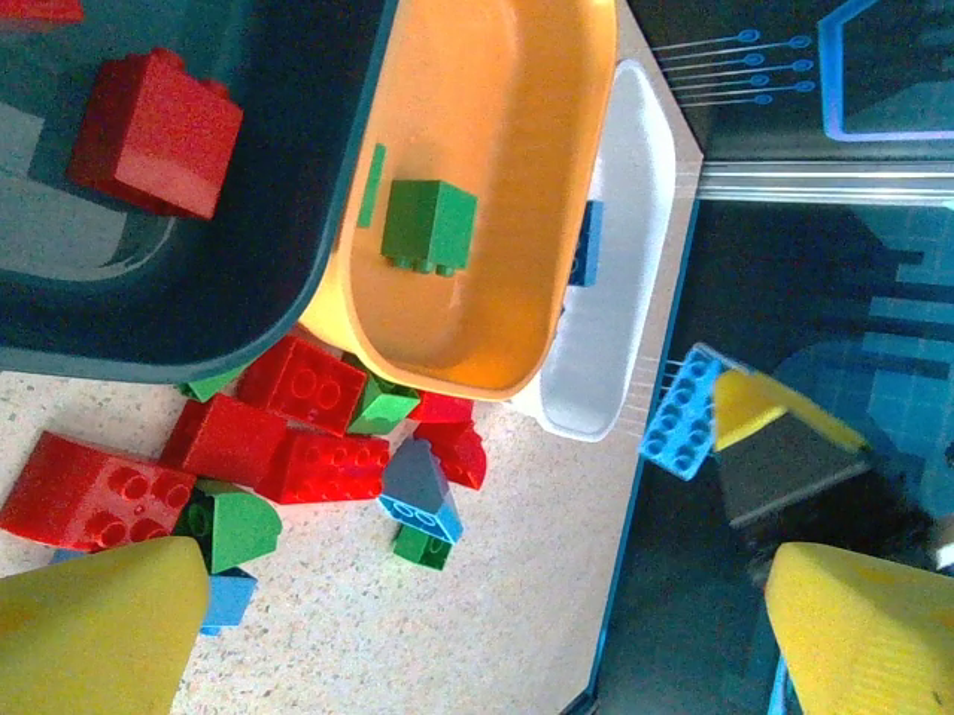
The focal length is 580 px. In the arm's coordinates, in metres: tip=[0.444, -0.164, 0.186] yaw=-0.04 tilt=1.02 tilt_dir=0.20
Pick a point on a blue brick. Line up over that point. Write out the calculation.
Blue brick: at (415, 498)
Where the gripper would land: (35, 387)
Gap right in the image ≈ 0.147 m
Gap up in the image ≈ -0.097 m
Image right, in the arm's axes = (cos(yaw), sin(yaw)) = (cos(-0.04), sin(-0.04)) = (0.999, -0.040)
Image up, in the arm's axes = (-sin(yaw), cos(yaw)) = (0.040, 0.999)
Move = gap right × image right + gap up × image up = 0.147 × (0.999, -0.040) + (-0.097) × (0.040, 0.999) = (0.143, -0.103) m
New position = tip + move = (0.444, -0.164) + (0.143, -0.103) = (0.587, -0.267) m
Length of the move = √(0.143² + (-0.103)²) = 0.176 m
Lined up before moving (within 0.02 m)? 0.176 ≥ 0.02, so no
